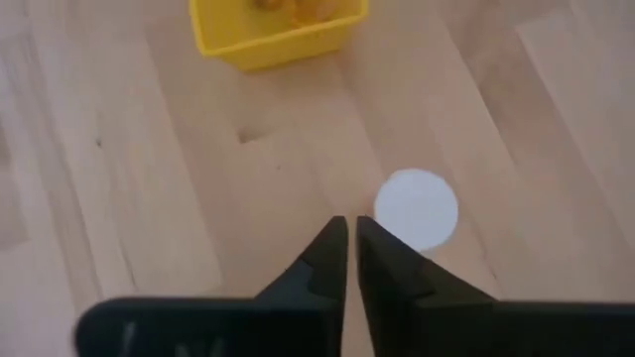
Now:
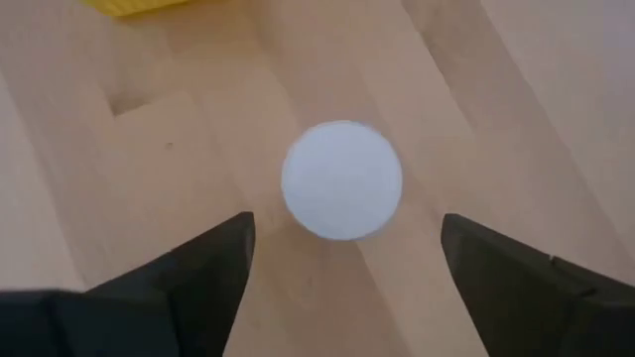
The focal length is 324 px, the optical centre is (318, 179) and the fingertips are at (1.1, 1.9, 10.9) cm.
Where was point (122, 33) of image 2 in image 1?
[247, 83]
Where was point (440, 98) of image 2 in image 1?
[490, 141]
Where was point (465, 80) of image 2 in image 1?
[514, 127]
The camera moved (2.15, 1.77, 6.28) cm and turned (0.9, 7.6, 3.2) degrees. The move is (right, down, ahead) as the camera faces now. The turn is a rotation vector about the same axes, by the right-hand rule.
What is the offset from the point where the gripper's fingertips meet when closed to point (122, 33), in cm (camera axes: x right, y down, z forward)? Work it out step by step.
Match in image 1: (247, 83)
Lens distortion: small
With the camera's turn undone = (247, 83) rotated by (-0.9, -7.6, -3.2) degrees = (195, 90)
Shift in x = 195 − 122 = 73 px
Pixels from centre = 195 − 318 = -123 px
Depth = (focal length × move right − pixels from centre × move ahead) ÷ shift = (324 × 2.15 − (-123) × 6.28) ÷ 73 = (696.6 − (-772.44)) ÷ 73 = 1469.04 ÷ 73 = 20.1 cm
Right of the camera ≈ -12.3 cm
Down from the camera ≈ -9.2 cm
Offset = (right, down, depth) − fingertips = (-12.3, -9.2, 20.1) − (1.1, 1.9, 10.9) = (-13.4, -11.1, 9.2) cm
Would the fingertips close on that exact spot? no
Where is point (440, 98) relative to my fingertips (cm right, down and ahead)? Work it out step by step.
Match in image 1: (490, 141)
Lens distortion: small
With the camera's turn undone = (490, 141) rotated by (-0.9, -7.6, -3.2) degrees = (436, 140)
Shift in y = 140 − 98 = 42 px
Pixels from centre = 140 − 179 = -39 px
Depth = (focal length × move down − pixels from centre × move ahead) ÷ shift = (324 × 1.77 − (-39) × 6.28) ÷ 42 = (573.48 − (-244.92)) ÷ 42 = 818.4 ÷ 42 = 19.5 cm
Right of the camera = (x − centre x) × depth ÷ focal length = (440 − 318) × 19.5 ÷ 324 = 7.3 cm
Down from the camera = (y − centre y) × depth ÷ focal length = (98 − 179) × 19.5 ÷ 324 = -4.9 cm
Offset = (right, down, depth) − fingertips = (7.3, -4.9, 19.5) − (1.1, 1.9, 10.9) = (6.2, -6.8, 8.6) cm
Would the fingertips close on that exact spot? no
